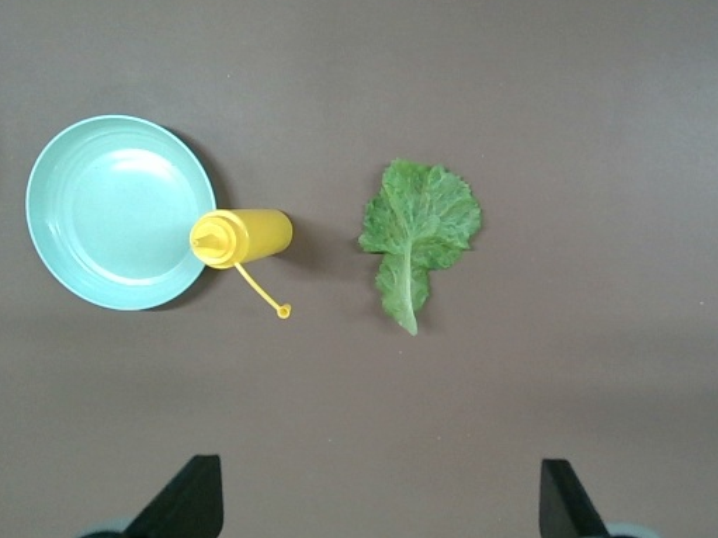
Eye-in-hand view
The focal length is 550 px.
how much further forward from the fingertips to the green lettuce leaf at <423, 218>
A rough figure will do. Around 39 cm
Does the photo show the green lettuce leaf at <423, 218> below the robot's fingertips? No
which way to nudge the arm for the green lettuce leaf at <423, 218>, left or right Right
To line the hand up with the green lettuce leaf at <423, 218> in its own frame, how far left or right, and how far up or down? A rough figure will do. Right by 2 cm and up by 7 cm
